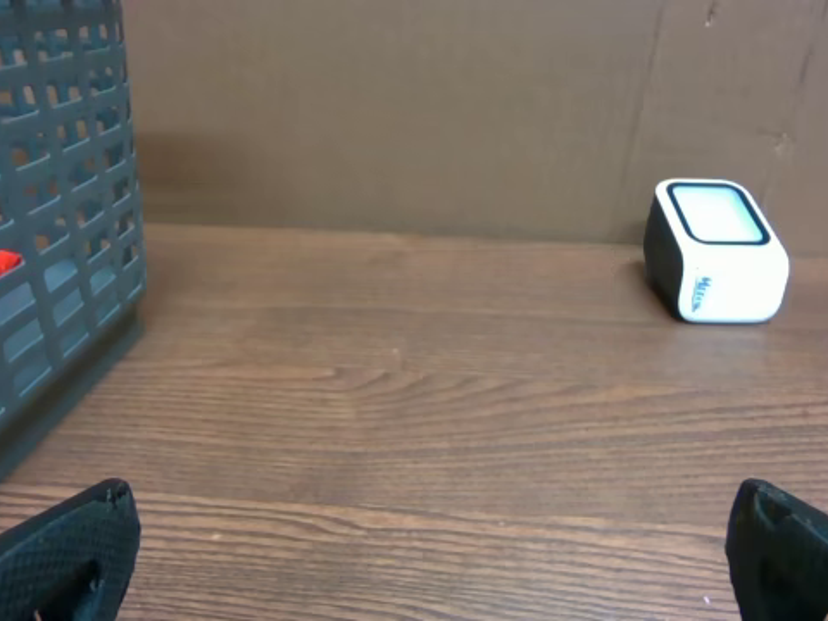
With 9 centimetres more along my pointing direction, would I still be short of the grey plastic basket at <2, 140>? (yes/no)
yes

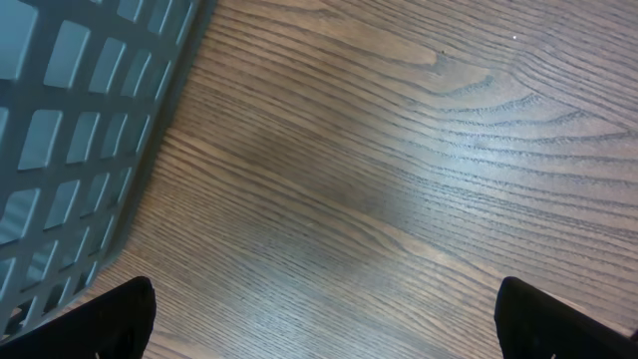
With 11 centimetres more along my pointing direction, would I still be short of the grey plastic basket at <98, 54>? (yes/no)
no

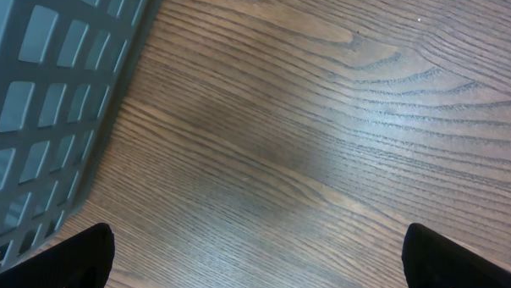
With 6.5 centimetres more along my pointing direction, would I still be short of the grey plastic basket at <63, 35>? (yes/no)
yes

